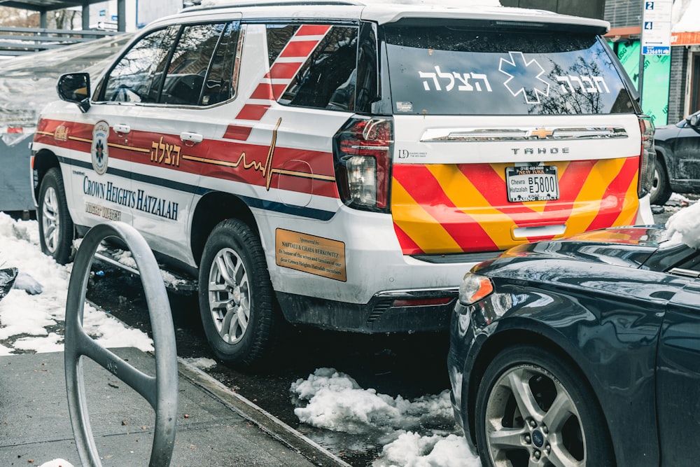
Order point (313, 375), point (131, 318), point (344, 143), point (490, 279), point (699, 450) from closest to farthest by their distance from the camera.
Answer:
point (699, 450)
point (490, 279)
point (344, 143)
point (313, 375)
point (131, 318)

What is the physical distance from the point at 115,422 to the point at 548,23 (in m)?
2.96

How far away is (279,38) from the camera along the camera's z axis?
16.2 ft

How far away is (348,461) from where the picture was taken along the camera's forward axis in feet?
13.1

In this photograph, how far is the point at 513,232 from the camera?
14.6 feet

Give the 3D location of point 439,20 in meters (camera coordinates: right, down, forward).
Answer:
(0.44, -1.05, 4.40)

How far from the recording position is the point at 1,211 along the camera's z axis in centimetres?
975

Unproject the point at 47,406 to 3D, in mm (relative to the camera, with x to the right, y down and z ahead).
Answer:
(-1459, 833, 4289)

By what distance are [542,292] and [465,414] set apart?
0.65 meters

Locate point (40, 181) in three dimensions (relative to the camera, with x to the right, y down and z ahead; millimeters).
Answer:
(-2708, -453, 7781)

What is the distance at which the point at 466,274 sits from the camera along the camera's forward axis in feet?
12.3

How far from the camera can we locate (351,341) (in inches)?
231

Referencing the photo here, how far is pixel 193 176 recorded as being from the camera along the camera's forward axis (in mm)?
5328

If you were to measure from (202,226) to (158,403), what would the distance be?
2786mm

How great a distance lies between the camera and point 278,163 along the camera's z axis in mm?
4664

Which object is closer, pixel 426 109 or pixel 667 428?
pixel 667 428

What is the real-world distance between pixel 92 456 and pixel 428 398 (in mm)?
1939

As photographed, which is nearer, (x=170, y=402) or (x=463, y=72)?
(x=170, y=402)

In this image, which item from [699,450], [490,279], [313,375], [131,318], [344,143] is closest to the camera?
[699,450]

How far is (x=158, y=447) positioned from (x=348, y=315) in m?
1.74

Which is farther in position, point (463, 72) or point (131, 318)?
point (131, 318)

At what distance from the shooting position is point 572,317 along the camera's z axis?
3.02m

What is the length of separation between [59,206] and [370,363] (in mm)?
3334
